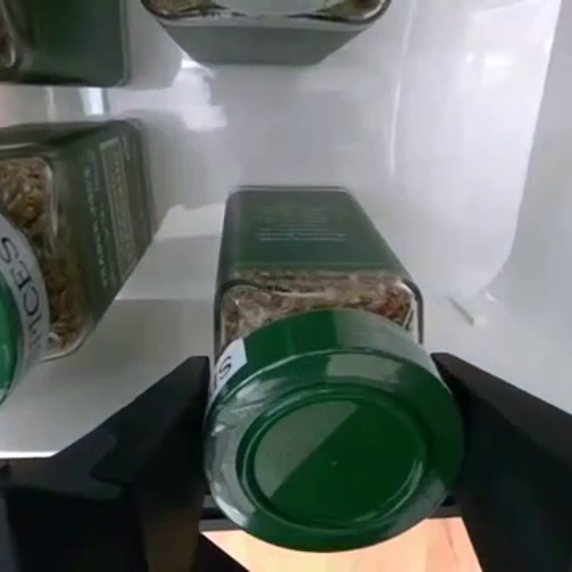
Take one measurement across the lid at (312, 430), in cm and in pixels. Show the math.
Real span ≈ 3.9 cm
Edge pixels: (207, 430), (461, 430)
Span in the image = 461 - 207 = 254 px
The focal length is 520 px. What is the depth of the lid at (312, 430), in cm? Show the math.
Distance = focal length · real span / span in the image = 520 · 3.9 / 254 = 8.0 cm
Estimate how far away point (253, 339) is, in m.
0.083
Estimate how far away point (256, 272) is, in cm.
9.7
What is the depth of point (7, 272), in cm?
7.8
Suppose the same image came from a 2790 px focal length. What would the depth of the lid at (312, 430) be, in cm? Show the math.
Distance = focal length · real span / span in the image = 2790 · 3.9 / 254 = 42.8 cm
